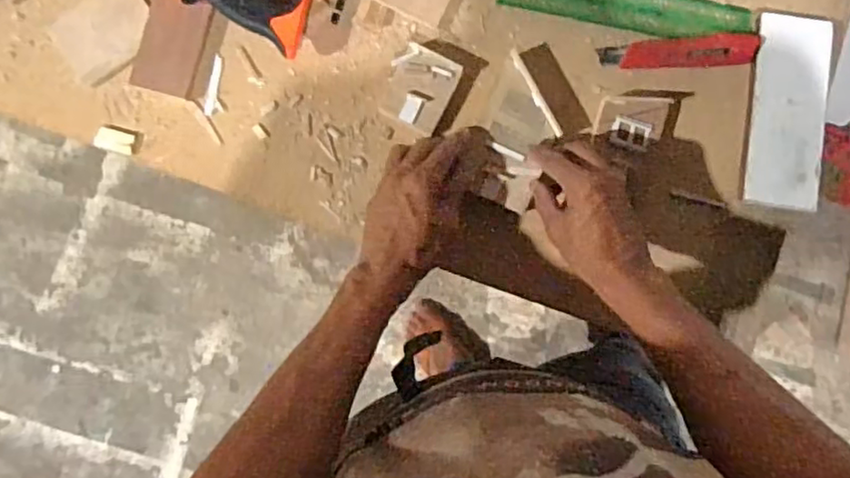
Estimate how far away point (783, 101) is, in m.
0.64
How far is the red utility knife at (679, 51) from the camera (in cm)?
65.2
